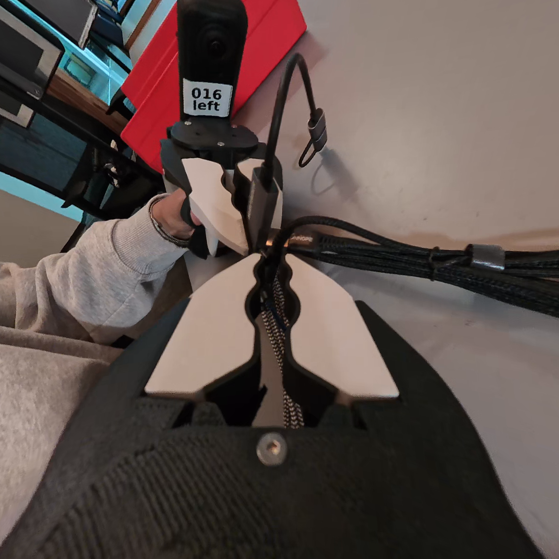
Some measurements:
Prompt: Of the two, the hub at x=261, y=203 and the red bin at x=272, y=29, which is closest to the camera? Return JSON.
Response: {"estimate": "hub"}

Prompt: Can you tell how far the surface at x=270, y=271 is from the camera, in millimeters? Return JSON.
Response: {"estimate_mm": 140}

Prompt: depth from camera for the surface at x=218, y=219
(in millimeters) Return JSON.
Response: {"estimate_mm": 157}

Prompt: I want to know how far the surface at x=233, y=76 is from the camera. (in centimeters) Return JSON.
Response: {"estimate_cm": 19.7}

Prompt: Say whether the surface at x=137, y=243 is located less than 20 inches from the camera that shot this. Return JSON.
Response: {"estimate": true}

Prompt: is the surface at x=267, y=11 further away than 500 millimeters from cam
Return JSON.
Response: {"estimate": false}

